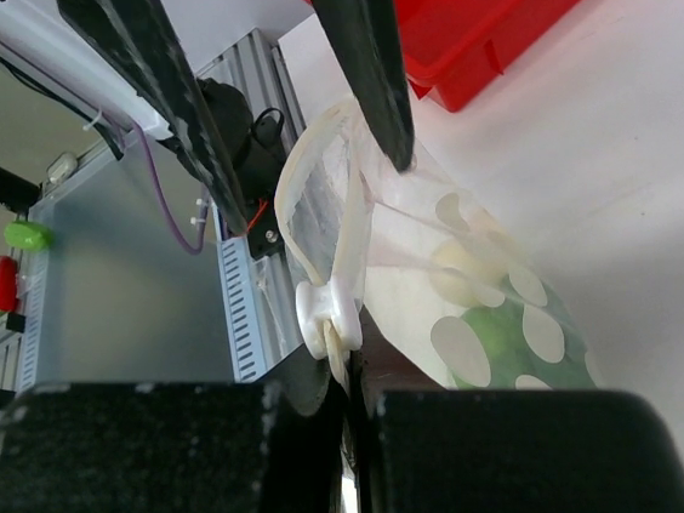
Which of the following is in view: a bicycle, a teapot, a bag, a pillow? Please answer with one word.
Bag
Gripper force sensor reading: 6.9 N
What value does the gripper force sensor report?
The gripper force sensor reports 6.9 N.
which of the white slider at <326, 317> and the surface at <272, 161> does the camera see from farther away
the surface at <272, 161>
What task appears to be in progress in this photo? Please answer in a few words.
Handling a zip bag's slider
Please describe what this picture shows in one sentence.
Dark gripper fingers are positioned around a transparent bag with a white slider and pale spots, which lies on a white surface near a red container.
